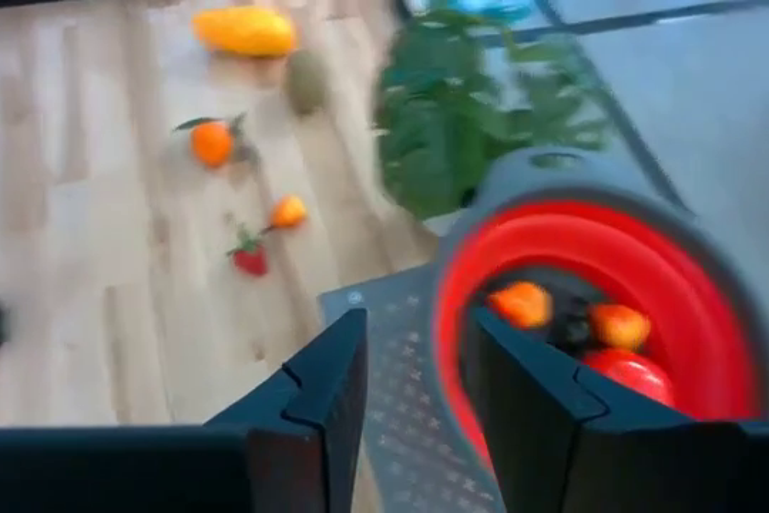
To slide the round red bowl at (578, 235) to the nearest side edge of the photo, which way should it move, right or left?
Right.
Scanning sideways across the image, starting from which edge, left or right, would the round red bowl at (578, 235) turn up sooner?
Right.
